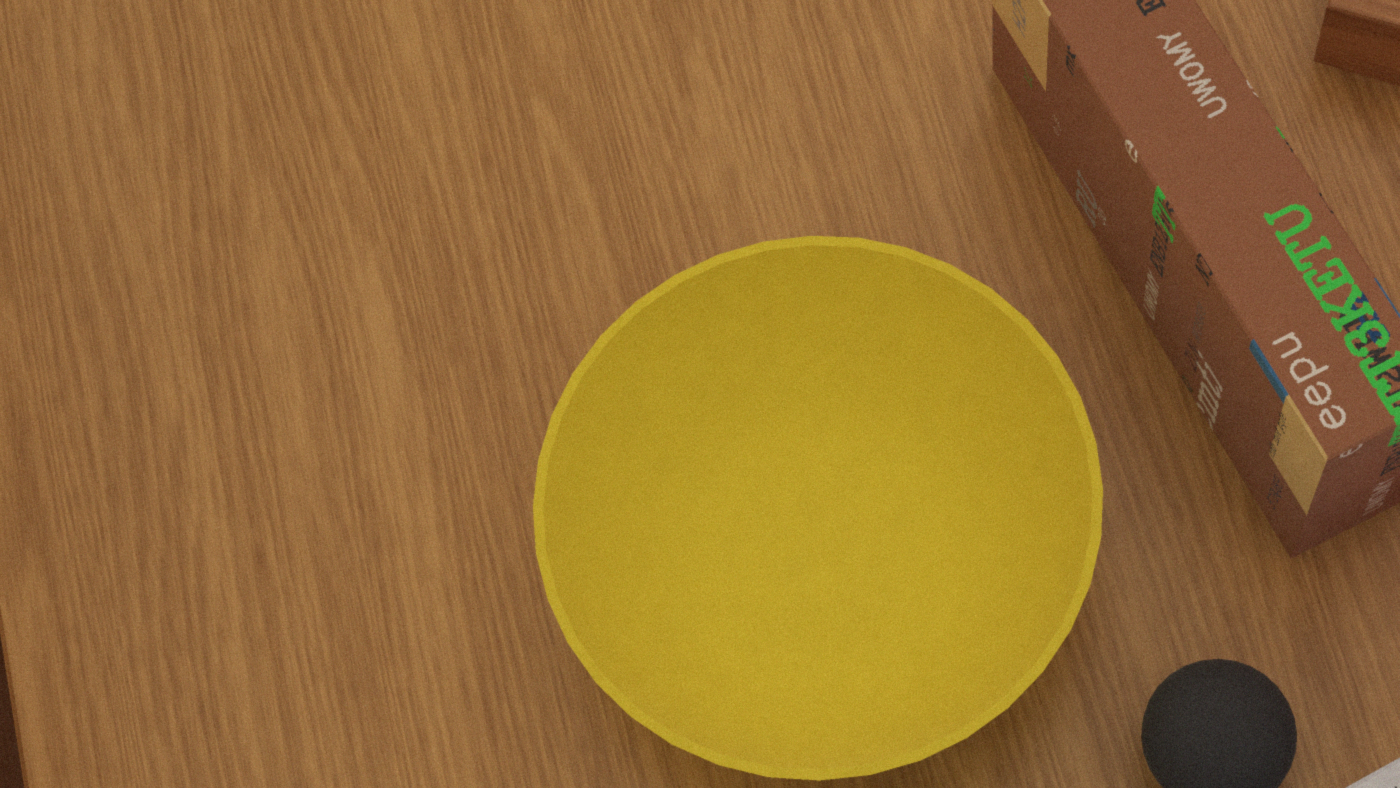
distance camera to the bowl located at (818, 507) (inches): 31.5
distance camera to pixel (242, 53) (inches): 34.6
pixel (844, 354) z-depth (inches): 31.7
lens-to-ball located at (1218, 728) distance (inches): 28.6
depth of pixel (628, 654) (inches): 30.2
